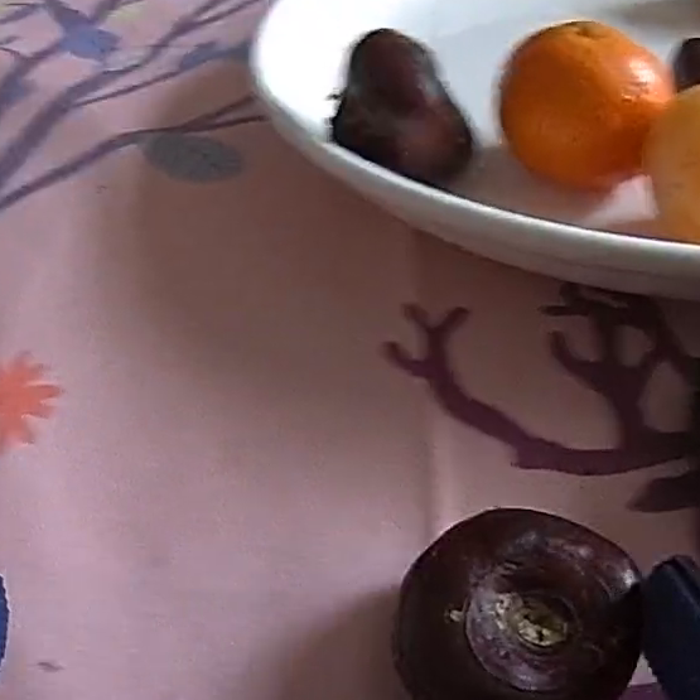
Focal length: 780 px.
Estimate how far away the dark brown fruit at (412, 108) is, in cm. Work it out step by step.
Real size ≈ 3.4 cm
Edge pixels: (345, 79), (472, 135)
Size in pixels = √((472 - 345)² + (135 - 79)²) = 139 px
Depth = focal length × real size / size in pixels = 780 × 3.4 / 139 = 19.1 cm
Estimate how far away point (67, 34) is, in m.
0.36
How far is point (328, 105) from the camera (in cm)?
21.8
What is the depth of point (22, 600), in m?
0.15
